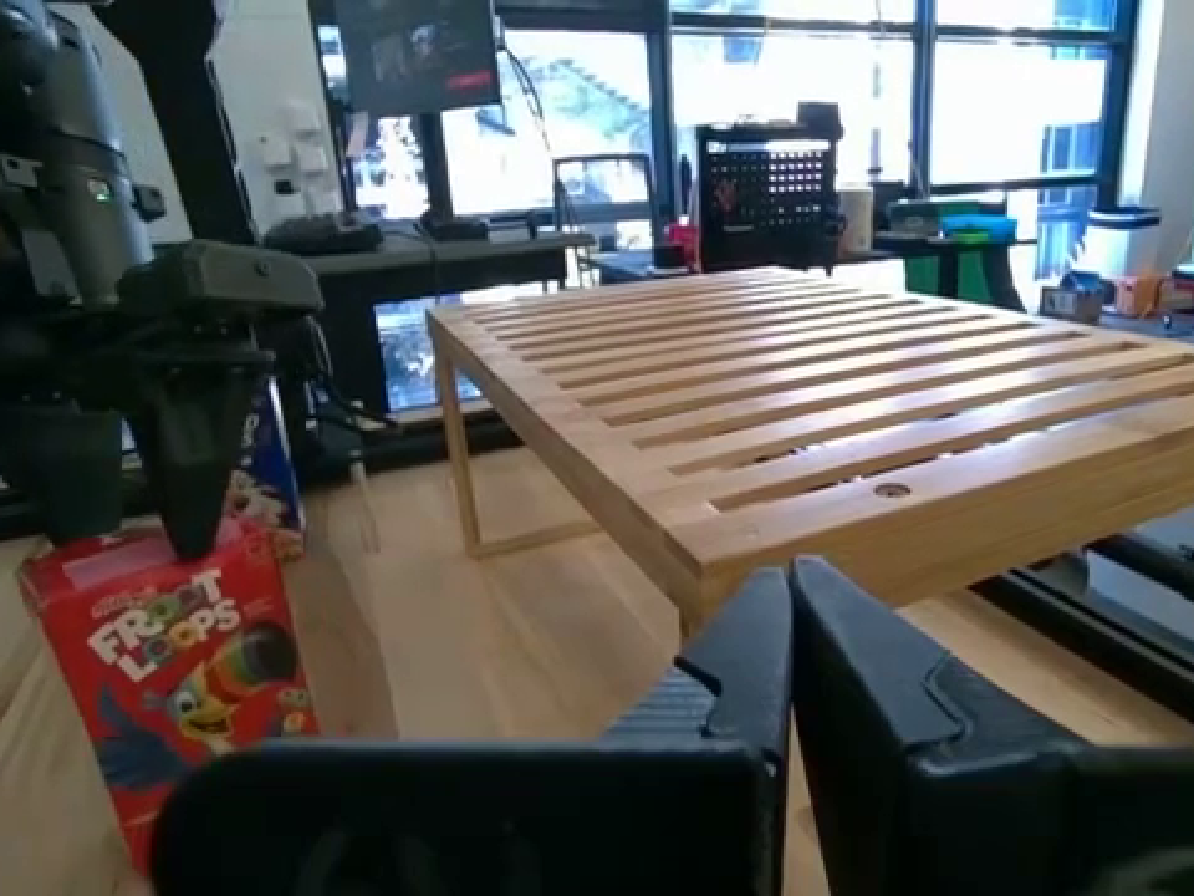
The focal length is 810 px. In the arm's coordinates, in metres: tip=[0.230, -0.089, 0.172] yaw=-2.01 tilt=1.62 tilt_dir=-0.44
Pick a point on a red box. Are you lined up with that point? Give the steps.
Red box: at (170, 633)
Going straight down, the gripper lands at: (792, 745)
Error right in the picture ≈ -0.210 m
Error up in the picture ≈ 0.155 m
Picture right, in the arm's axes = (cos(yaw), sin(yaw)) = (cos(-2.01), sin(-2.01)) = (-0.425, -0.905)
Picture up, in the arm's axes = (-sin(yaw), cos(yaw)) = (0.905, -0.425)
Move = error right * picture right + error up * picture up = -0.210 * (-0.425, -0.905) + 0.155 * (0.905, -0.425) = (0.230, 0.124) m
New position = tip + move = (0.230, -0.089) + (0.230, 0.124) = (0.460, 0.035) m
Length of the move = sqrt(0.230^2 + 0.124^2) = 0.261 m
Lined up (within 0.02 m)? 0.261 >= 0.02, so no
